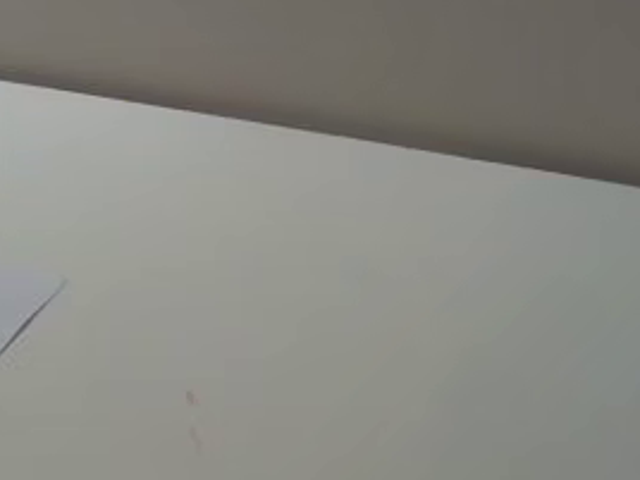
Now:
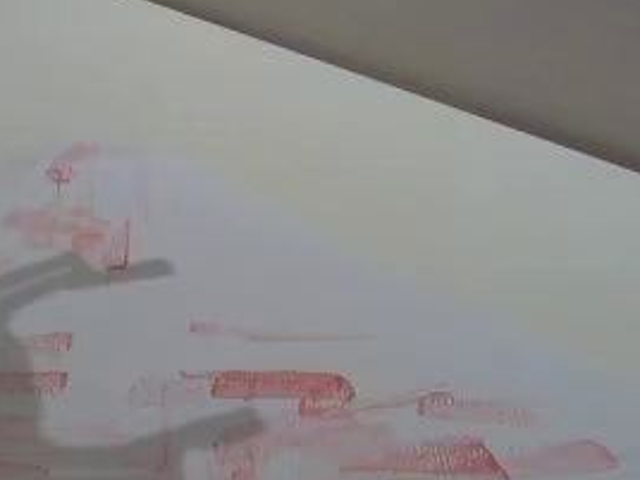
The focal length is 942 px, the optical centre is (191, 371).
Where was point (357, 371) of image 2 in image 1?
out of view
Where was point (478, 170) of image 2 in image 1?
out of view
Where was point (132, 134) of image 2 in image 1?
out of view
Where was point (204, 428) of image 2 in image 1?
out of view
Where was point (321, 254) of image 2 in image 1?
out of view
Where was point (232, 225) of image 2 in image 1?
out of view
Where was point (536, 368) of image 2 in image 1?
out of view
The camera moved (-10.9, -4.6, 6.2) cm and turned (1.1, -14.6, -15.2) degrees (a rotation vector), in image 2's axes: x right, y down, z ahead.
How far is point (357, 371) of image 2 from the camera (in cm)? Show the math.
Match in image 1: out of view, so can't triangulate
Estimated depth ≈ 27.7 cm
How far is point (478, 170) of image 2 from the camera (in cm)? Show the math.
Match in image 1: out of view, so can't triangulate
Estimated depth ≈ 36.9 cm
